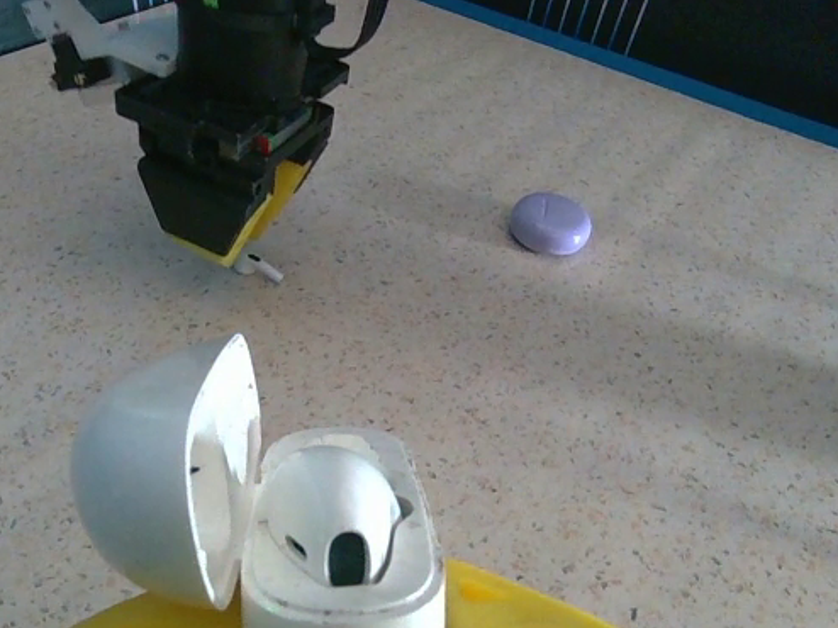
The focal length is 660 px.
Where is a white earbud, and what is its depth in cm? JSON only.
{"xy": [329, 501], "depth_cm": 6.2}
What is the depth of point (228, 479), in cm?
7.2
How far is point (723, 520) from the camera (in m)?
0.289
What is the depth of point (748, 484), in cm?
30.2
